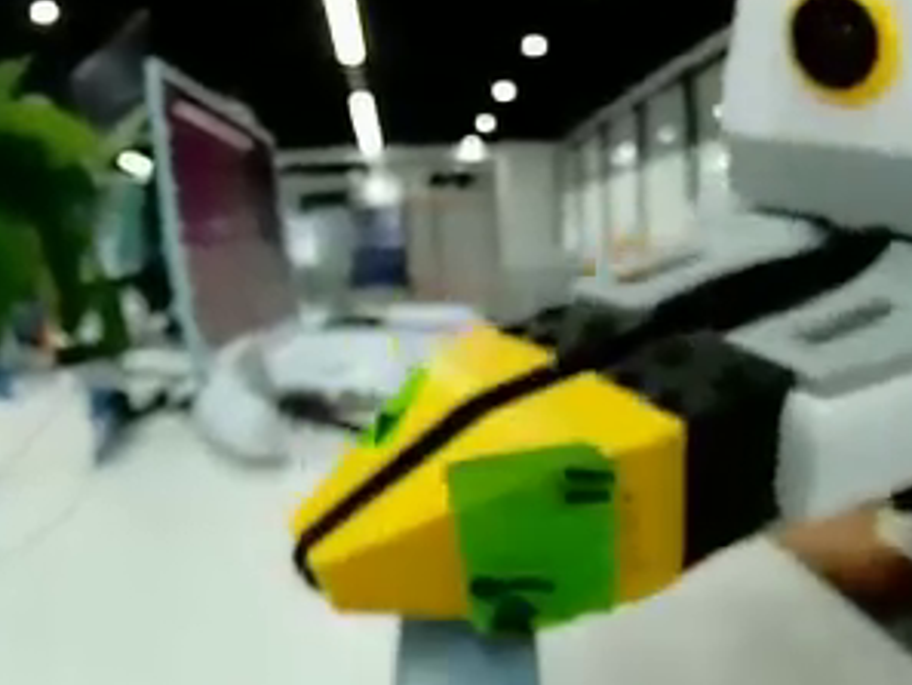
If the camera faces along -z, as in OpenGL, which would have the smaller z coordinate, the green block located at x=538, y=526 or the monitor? the monitor
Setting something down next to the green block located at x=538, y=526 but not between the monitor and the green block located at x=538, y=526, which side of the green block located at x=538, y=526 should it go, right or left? right
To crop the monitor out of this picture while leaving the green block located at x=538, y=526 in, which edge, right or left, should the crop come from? left
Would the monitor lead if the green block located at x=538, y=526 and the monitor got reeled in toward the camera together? no
